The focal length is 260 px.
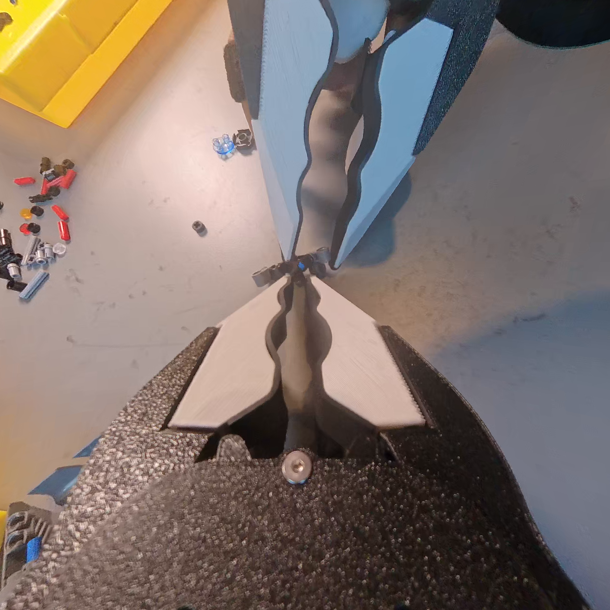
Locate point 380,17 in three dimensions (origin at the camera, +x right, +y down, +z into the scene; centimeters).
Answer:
(3.1, -11.9, 10.6)

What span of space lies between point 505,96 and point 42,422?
359 mm

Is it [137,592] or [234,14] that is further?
[234,14]

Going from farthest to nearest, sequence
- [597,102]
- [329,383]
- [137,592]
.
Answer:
[597,102] > [329,383] > [137,592]

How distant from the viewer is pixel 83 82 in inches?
8.37

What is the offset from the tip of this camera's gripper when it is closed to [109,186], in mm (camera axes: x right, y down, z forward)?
(-153, -79, 48)

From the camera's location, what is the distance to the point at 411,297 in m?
0.144

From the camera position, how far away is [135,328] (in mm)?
167

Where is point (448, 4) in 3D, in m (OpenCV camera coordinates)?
(0.051, -0.106, 0.090)

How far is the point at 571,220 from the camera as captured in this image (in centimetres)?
14.0

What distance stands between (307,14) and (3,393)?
0.268 m

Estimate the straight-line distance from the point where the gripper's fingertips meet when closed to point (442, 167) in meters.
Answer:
0.111

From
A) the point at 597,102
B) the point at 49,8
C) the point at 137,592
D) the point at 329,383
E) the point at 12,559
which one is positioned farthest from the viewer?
the point at 49,8

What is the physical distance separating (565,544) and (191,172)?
0.291m

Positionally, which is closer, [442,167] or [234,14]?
[234,14]

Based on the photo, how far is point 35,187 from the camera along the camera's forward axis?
213mm

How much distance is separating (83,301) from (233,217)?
12.0 centimetres

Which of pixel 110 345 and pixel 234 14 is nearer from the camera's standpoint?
pixel 234 14

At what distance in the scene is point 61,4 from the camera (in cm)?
17.5

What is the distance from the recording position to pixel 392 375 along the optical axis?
7.8 cm

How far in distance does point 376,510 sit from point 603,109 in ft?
0.810

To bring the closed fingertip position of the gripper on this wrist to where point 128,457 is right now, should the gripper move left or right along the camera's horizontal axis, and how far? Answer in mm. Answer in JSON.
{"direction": "left", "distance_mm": 39}

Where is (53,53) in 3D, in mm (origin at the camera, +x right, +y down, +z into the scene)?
(-179, -180, 183)

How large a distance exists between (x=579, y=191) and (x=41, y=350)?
346mm

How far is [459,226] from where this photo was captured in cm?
14.9

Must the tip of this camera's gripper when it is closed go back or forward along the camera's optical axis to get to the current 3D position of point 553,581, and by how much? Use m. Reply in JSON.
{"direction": "back", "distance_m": 0.111}

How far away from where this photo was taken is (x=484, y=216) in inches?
5.83
